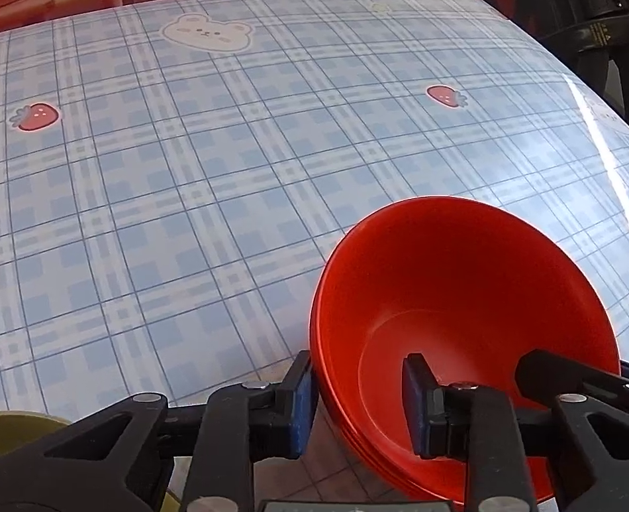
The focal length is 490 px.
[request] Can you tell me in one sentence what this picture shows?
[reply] Black gripper fingers are positioned around the rim of a tilted red bowl above a table covered with a blue and white checked cloth decorated with strawberries and a bear face.
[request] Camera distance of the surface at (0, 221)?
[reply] 19cm
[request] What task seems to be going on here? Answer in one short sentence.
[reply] A gripper seems to be picking up or moving a bowl.
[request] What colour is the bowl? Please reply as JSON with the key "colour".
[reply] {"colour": "red"}
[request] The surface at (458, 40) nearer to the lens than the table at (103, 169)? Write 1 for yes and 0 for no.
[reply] 0
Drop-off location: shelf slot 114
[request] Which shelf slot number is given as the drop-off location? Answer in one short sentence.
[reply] The drop-off location is shelf slot 114.
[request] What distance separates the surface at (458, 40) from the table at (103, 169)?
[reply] 29cm
